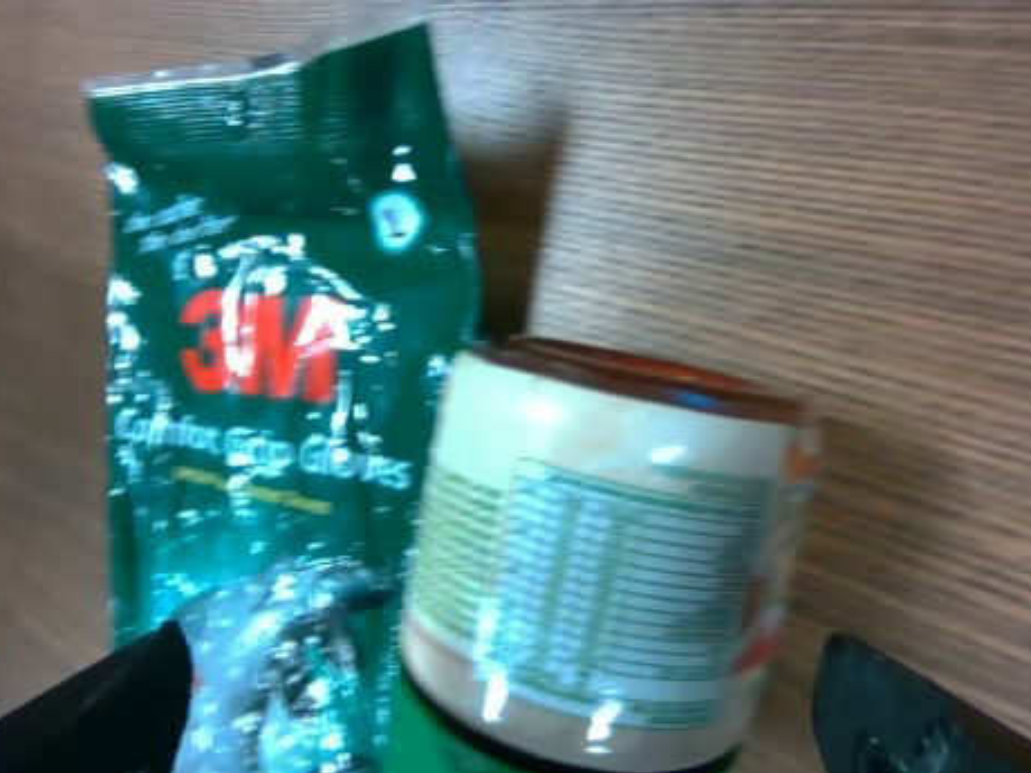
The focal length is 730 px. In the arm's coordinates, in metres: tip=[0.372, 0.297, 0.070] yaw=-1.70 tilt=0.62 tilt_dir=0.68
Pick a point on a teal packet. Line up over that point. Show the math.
Teal packet: at (292, 292)
Spot straight below the gripper: (545, 635)
Offset right in the picture ≈ -0.100 m
Offset up in the picture ≈ 0.063 m
Picture right, in the arm's axes = (cos(yaw), sin(yaw)) = (cos(-1.70), sin(-1.70)) = (-0.129, -0.992)
Picture up, in the arm's axes = (-sin(yaw), cos(yaw)) = (0.992, -0.129)
Move = offset right · picture right + offset up · picture up = -0.100 · (-0.129, -0.992) + 0.063 · (0.992, -0.129) = (0.075, 0.091) m
New position = tip + move = (0.372, 0.297) + (0.075, 0.091) = (0.447, 0.388) m
Distance to move = √(0.075² + 0.091²) = 0.118 m
Already lined up (within 0.02 m)? 0.118 ≥ 0.02, so no
